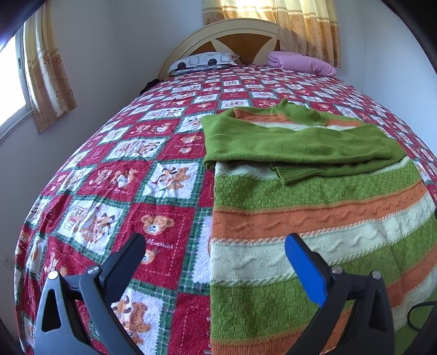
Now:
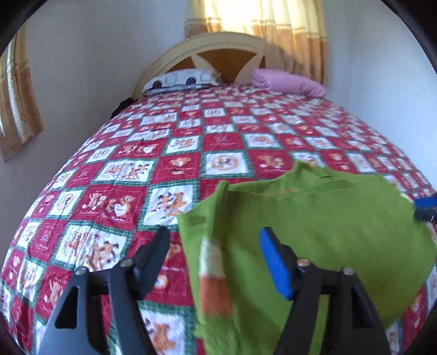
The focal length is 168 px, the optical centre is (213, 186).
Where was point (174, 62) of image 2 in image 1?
[196, 46]
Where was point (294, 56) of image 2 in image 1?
[307, 39]
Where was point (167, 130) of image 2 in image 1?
[194, 93]
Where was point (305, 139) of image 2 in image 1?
[301, 97]
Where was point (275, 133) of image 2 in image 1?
[276, 92]
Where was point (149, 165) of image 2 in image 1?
[182, 109]
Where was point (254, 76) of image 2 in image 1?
[270, 57]
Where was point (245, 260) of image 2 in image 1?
[239, 133]
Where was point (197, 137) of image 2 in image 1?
[216, 95]
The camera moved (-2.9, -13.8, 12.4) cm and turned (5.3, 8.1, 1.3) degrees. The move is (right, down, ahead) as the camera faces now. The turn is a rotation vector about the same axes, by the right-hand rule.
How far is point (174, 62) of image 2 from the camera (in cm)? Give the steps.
In image 1: (196, 46)
Lens distortion: too large to triangulate
Depth ≈ 120.3 cm
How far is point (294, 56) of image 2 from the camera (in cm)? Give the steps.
In image 1: (307, 39)
Lens distortion: too large to triangulate
Depth ≈ 110.6 cm
